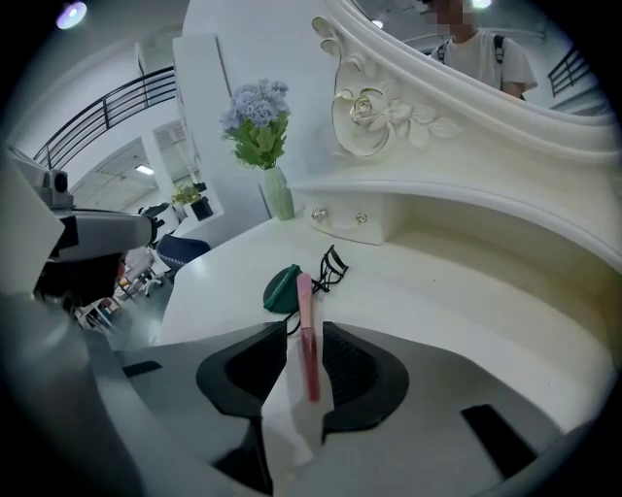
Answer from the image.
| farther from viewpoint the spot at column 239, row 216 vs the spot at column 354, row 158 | The spot at column 239, row 216 |
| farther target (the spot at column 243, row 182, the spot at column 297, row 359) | The spot at column 243, row 182 |
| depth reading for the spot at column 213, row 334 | 0.13 metres |
